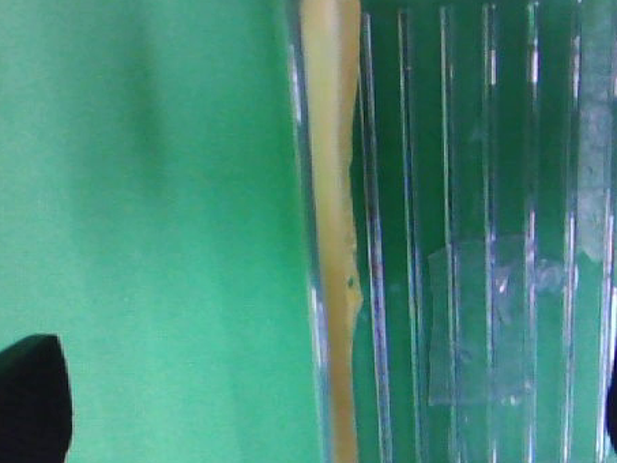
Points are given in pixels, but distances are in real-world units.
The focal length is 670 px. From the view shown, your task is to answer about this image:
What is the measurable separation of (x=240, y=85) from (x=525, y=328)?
0.352 ft

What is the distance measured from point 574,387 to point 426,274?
0.191 feet

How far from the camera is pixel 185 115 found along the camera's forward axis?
180 mm

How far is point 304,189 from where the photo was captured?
0.609ft

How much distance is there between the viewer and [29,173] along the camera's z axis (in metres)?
0.184

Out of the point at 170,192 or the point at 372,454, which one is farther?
the point at 372,454

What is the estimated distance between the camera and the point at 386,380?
20.1cm

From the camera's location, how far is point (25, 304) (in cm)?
19.5

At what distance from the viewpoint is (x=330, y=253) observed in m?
0.187

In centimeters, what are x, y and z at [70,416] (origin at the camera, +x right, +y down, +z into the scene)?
(-4.2, 3.3, 12.5)

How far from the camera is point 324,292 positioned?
0.192 m

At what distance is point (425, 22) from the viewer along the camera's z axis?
0.171 metres

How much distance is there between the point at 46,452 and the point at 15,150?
0.314ft

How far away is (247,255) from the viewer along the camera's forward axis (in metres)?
0.191

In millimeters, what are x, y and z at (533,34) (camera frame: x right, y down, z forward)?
(59, -51, 172)

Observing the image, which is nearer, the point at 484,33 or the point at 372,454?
the point at 484,33

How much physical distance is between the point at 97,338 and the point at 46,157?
0.054m

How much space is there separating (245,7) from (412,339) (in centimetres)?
10.4

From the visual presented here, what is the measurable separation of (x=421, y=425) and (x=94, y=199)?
0.381 feet

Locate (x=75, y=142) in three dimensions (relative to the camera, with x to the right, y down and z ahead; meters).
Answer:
(-0.062, -0.024, 0.182)
